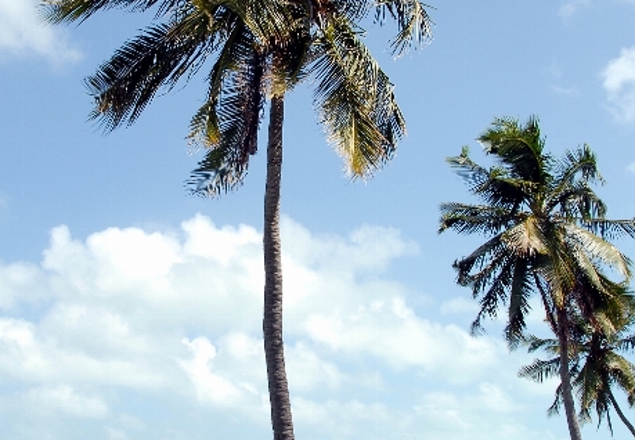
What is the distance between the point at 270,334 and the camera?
33.2ft

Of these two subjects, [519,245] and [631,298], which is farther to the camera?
[631,298]

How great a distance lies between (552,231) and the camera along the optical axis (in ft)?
72.3

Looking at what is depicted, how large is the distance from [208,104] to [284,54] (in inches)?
46.3

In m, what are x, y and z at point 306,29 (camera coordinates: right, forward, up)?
(-0.15, 11.14, 2.49)

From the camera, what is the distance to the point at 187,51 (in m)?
11.0

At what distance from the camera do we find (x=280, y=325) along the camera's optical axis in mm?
10174

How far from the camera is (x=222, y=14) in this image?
34.7 feet

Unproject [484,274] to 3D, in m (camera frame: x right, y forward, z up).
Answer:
(4.24, 22.77, -1.34)

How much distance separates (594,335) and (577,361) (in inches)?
75.0

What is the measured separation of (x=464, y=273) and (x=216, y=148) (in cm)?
1255

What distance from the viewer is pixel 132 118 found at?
1127 centimetres

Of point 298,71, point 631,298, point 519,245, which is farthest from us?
point 631,298

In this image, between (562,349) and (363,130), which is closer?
(363,130)

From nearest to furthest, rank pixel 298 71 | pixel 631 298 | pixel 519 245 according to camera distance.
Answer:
1. pixel 298 71
2. pixel 519 245
3. pixel 631 298

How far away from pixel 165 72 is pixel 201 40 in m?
0.80

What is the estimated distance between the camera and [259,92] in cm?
1138

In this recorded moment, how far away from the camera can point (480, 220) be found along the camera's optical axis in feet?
76.5

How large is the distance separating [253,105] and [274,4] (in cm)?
167

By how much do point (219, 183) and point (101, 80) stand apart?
218 cm

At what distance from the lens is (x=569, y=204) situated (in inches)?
908

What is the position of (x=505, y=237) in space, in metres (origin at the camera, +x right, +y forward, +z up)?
(4.54, 21.64, -0.37)

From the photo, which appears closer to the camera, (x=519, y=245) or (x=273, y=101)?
(x=273, y=101)
